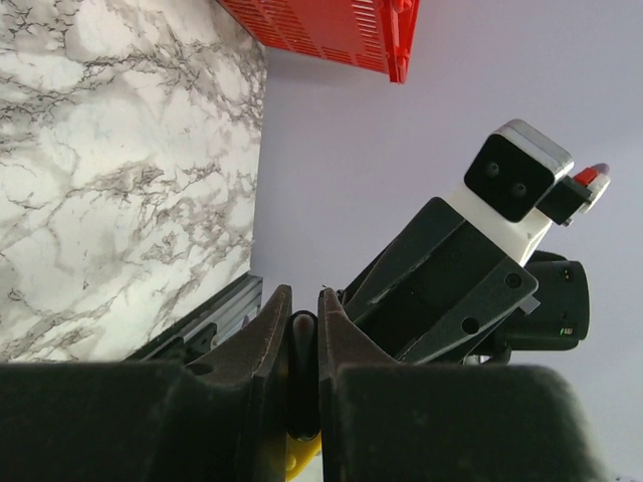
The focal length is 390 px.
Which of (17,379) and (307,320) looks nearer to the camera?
(17,379)

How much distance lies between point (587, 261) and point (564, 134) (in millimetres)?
225

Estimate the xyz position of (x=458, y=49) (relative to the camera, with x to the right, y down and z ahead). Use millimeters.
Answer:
(226, -330, 656)

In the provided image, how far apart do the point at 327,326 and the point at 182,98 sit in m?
0.44

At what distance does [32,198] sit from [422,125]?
23.21 inches

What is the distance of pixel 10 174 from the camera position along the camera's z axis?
0.28m

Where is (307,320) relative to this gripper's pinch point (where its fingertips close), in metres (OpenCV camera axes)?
(0.001, 0.004, -0.029)

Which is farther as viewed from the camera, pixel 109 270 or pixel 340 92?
pixel 340 92

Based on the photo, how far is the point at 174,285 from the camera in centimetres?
52.0

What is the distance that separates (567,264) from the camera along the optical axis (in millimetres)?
271

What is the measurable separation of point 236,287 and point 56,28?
1.686 feet

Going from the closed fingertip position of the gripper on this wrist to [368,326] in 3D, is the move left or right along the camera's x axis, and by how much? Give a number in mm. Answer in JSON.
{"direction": "right", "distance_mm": 31}

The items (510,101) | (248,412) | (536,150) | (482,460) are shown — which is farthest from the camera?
(510,101)

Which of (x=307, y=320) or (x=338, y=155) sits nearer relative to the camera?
(x=307, y=320)

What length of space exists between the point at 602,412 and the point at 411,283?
0.76 metres

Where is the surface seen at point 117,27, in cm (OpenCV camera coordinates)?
(-18.4, -19.4, 34.5)

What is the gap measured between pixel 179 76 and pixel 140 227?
17.8cm

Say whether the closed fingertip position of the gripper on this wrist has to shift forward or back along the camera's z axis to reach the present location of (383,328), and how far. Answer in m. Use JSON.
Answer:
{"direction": "forward", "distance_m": 0.074}

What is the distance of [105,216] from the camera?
37.6cm

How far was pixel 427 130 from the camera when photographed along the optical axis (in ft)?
2.28

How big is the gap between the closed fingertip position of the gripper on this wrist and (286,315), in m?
0.04

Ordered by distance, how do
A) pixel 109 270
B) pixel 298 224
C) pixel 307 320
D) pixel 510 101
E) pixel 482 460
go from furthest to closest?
1. pixel 298 224
2. pixel 510 101
3. pixel 109 270
4. pixel 307 320
5. pixel 482 460

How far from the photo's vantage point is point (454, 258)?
0.22 m

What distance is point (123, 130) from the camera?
376 millimetres

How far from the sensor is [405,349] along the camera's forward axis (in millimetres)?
180

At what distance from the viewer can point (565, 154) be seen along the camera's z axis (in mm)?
199

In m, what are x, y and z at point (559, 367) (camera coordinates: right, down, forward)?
(0.443, 0.229, 0.735)
